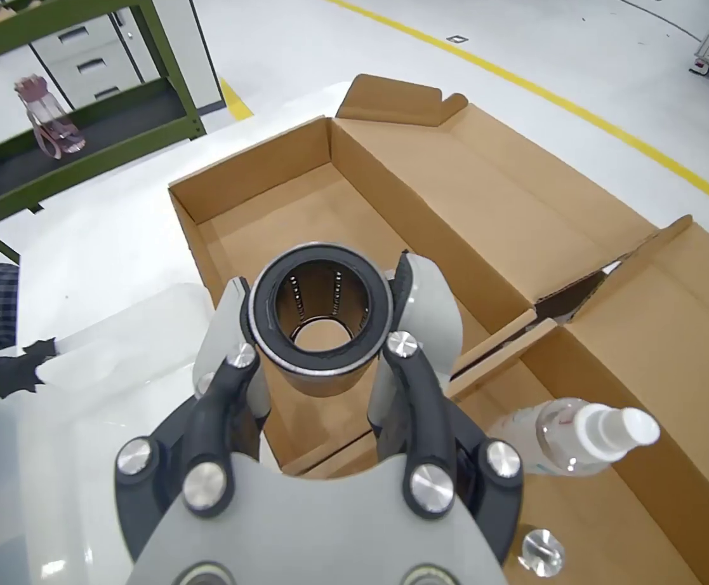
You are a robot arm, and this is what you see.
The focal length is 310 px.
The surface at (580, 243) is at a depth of 14 inches.
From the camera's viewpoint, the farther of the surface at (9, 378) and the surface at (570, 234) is the surface at (570, 234).
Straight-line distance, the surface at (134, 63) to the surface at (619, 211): 80 inches.
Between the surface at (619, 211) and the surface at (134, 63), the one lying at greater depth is the surface at (134, 63).
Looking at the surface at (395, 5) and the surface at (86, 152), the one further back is the surface at (395, 5).
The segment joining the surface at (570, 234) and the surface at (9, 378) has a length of 22 inches.
